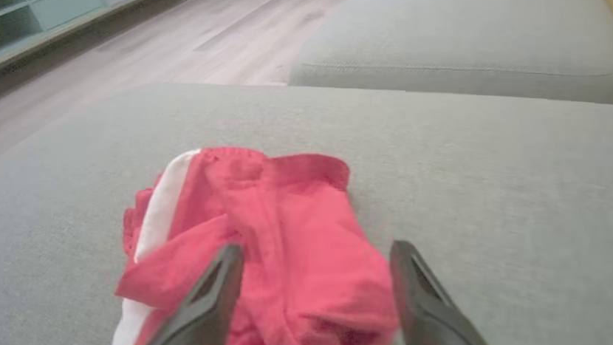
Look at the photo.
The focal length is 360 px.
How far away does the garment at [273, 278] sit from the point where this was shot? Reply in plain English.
Its depth is about 14.7 centimetres.
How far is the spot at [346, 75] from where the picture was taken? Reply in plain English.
Around 63.9 centimetres.
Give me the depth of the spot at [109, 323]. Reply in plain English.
It's roughly 24.2 centimetres from the lens.
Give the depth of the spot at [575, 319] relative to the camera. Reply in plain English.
18.4 centimetres or so.
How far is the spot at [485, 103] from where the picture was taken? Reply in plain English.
Its depth is about 39.1 centimetres.
